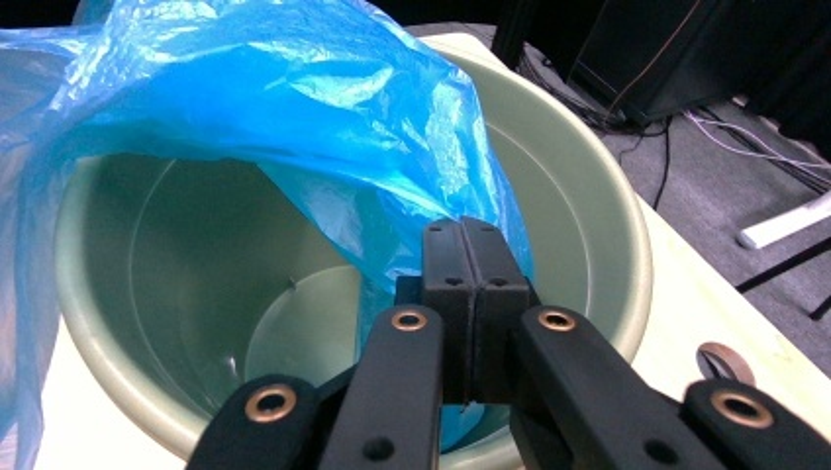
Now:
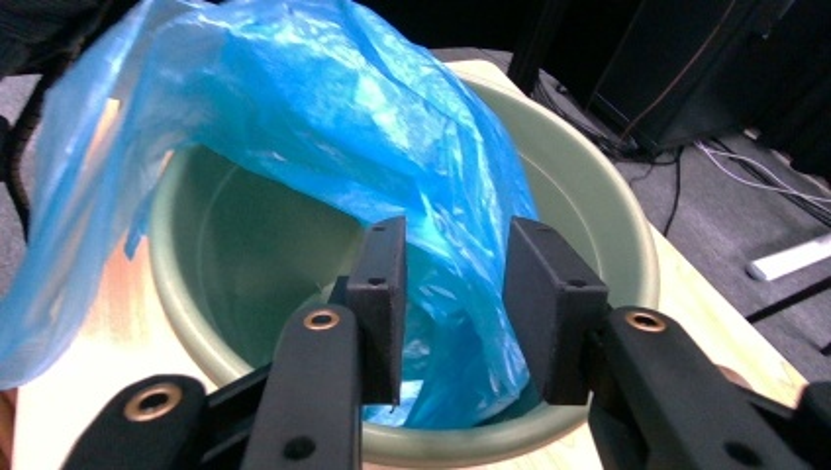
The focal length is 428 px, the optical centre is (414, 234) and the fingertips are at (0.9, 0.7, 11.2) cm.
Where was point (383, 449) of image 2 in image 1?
out of view
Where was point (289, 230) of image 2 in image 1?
[243, 226]
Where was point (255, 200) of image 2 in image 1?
[201, 197]
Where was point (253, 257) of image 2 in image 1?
[203, 258]
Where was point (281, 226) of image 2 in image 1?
[234, 221]
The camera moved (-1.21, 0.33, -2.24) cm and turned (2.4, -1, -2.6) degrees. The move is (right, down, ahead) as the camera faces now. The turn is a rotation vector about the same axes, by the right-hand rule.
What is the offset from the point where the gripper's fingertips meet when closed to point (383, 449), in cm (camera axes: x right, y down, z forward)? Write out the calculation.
Match in image 1: out of view, so can't triangulate
Depth ≈ 12.2 cm
Right of the camera = (x - centre x) × depth / focal length = (383 - 414) × 12.2 / 428 = -0.9 cm
Down from the camera = (y - centre y) × depth / focal length = (449 - 234) × 12.2 / 428 = 6.1 cm
From the fingertips = (right, down, depth) - fingertips = (-0.9, 6.1, 12.2) - (0.9, 0.7, 11.2) = (-1.8, 5.4, 1.0) cm
Between the fingers? no
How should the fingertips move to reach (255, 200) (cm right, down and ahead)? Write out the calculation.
Match in image 1: (201, 197)
Lens distortion: small
Without the rotation = (201, 197) rotated by (-2.4, 1, 2.6) degrees = (212, 206)
Shift in x = 212 - 255 = -43 px
Pixels from centre = 212 - 414 = -202 px
Depth = (focal length × move right - pixels from centre × move ahead) / shift = (428 × (-1.21) - (-202) × (-2.24)) / (-43) = (-517.88 - 452.48) / (-43) = -970.36 / (-43) = 22.6 cm
Right of the camera = (x - centre x) × depth / focal length = (255 - 414) × 22.6 / 428 = -8.4 cm
Down from the camera = (y - centre y) × depth / focal length = (200 - 234) × 22.6 / 428 = -1.8 cm
From the fingertips = (right, down, depth) - fingertips = (-8.4, -1.8, 22.6) - (0.9, 0.7, 11.2) = (-9.3, -2.5, 11.4) cm
Between the fingers? no
